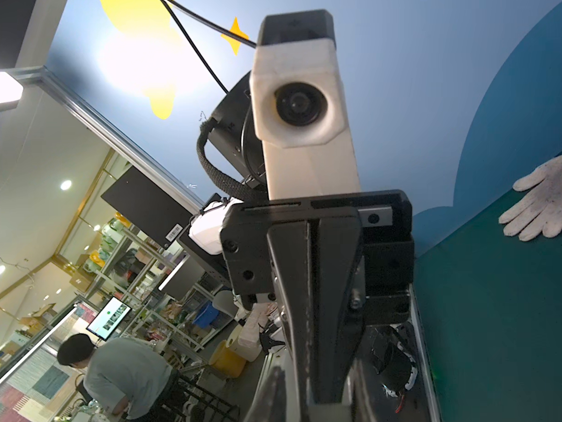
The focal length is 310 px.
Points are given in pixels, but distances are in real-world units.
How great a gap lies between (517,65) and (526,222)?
0.286 metres

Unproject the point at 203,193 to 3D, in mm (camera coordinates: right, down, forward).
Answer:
(-198, -46, 842)

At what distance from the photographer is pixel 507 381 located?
0.390 meters

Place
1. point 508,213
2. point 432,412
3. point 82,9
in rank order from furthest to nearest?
point 82,9
point 508,213
point 432,412

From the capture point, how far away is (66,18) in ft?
2.372

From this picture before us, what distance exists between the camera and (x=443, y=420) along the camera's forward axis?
1.419ft

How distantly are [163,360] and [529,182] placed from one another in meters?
2.966

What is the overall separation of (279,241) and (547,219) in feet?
1.841

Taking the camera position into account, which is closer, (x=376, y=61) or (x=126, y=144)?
(x=376, y=61)

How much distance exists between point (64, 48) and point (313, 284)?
892 mm

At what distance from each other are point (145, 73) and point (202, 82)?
0.136 m

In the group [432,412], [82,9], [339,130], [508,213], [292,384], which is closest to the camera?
[339,130]

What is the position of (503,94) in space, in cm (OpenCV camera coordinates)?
(45.1, -21.9, 57.2)

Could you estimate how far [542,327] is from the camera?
15.37 inches

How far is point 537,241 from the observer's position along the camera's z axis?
18.66 inches

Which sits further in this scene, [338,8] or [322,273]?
[338,8]

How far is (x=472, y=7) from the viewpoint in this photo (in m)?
0.527

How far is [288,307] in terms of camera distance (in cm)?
11.5

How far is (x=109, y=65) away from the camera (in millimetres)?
746

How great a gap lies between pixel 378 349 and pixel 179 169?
61.7 centimetres

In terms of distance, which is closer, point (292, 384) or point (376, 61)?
point (376, 61)

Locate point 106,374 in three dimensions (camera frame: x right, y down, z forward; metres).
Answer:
(-1.292, 1.153, 2.529)

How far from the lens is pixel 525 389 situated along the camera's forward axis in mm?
367
